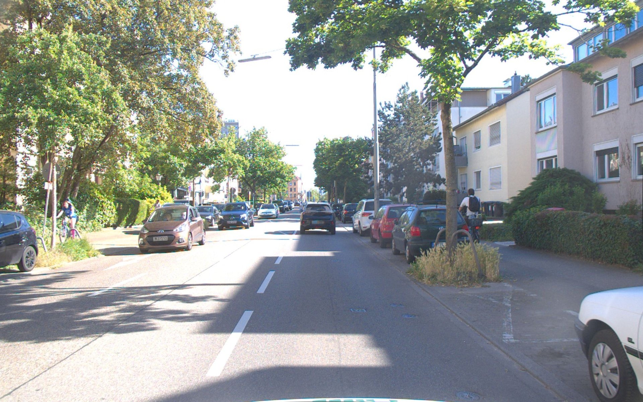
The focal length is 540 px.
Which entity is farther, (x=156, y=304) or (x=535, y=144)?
(x=535, y=144)

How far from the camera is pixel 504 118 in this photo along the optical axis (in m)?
38.4

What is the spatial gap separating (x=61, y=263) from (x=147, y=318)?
8.97 metres

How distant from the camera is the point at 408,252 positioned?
13728mm

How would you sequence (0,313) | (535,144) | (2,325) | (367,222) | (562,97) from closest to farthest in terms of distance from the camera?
(2,325), (0,313), (367,222), (562,97), (535,144)

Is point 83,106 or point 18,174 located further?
point 18,174

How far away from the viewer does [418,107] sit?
46445mm

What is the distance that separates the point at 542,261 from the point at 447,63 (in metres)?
5.59

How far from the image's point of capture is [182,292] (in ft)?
30.6

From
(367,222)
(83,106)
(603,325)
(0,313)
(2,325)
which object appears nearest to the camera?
(603,325)

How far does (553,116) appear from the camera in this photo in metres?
28.8

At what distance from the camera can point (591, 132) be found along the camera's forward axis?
26.5 m

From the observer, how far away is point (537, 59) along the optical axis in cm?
986

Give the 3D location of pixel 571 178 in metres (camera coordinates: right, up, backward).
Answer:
(11.67, 0.90, -25.79)

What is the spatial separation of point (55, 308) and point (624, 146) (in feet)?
77.1

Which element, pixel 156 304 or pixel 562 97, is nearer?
pixel 156 304

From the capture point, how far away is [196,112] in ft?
100

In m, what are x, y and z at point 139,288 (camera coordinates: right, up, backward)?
(-3.45, -1.60, -9.98)

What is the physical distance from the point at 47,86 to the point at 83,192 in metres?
13.0

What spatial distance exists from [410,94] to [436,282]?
3978 cm

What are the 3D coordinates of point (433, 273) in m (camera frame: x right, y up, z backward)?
(2.13, -1.45, -10.82)

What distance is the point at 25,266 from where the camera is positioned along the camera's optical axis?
516 inches

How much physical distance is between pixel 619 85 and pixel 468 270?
710 inches
